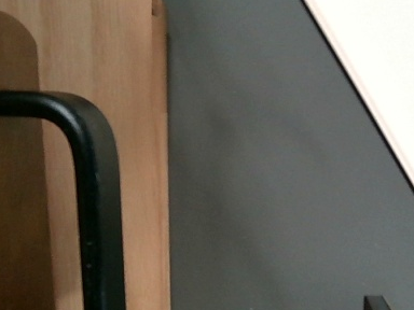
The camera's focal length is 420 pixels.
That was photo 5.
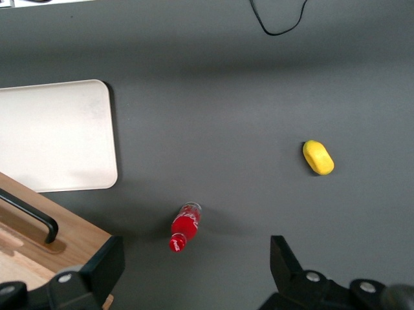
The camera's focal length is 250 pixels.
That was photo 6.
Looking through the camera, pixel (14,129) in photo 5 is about 14cm away.
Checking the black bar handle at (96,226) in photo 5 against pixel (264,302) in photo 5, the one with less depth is the black bar handle at (96,226) in photo 5.
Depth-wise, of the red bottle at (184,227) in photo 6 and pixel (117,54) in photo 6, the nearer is the red bottle at (184,227) in photo 6.
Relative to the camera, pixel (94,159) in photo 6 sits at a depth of 63cm.
